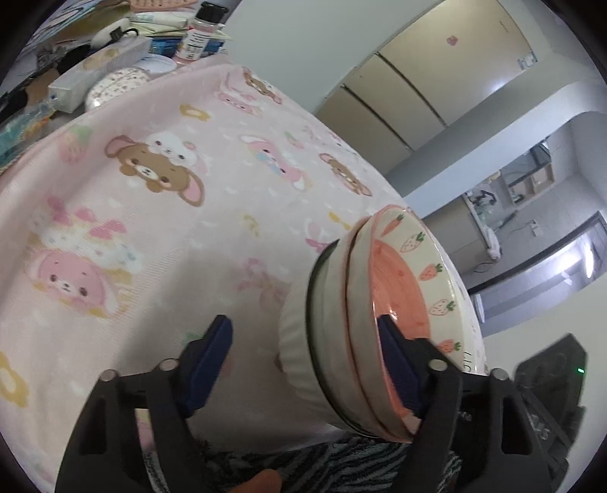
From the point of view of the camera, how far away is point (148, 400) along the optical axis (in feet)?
0.166

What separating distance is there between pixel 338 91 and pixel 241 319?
1126 mm

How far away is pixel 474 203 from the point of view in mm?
1613

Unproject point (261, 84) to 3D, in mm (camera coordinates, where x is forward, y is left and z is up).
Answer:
(301, 68, 280)

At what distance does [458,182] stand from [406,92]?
0.686 metres

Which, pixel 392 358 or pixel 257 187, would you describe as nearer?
pixel 392 358

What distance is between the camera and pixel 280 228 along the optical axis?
18.8 cm

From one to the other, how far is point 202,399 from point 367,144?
124.7 cm

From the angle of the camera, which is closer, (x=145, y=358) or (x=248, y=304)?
(x=145, y=358)

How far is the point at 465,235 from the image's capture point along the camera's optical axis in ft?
4.796

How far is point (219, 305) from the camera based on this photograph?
0.128 metres

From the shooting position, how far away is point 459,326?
132 millimetres

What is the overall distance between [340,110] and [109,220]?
114.0 centimetres

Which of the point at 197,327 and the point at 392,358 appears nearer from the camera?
the point at 392,358

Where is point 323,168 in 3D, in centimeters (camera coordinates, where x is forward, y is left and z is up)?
(28.3, -2.6, 11.1)

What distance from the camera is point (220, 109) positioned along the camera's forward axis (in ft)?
0.693

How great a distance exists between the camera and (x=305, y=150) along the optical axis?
278mm

